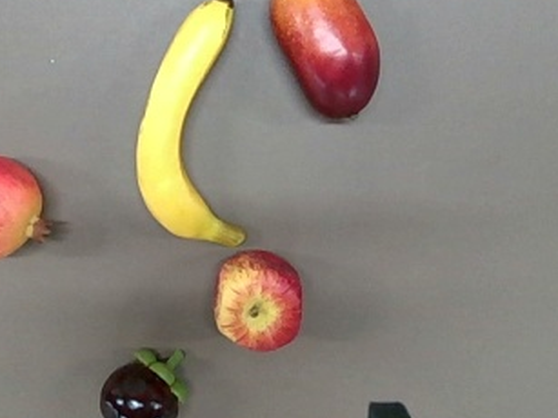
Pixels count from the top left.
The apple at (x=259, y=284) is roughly 6.1 centimetres across.
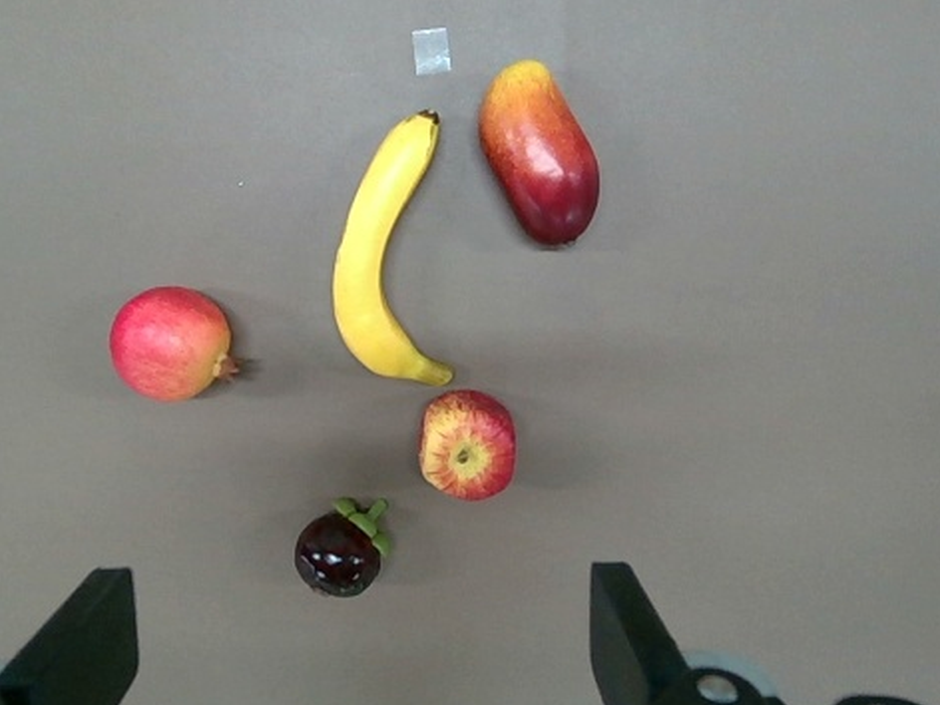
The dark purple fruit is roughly 6.6 centimetres across.
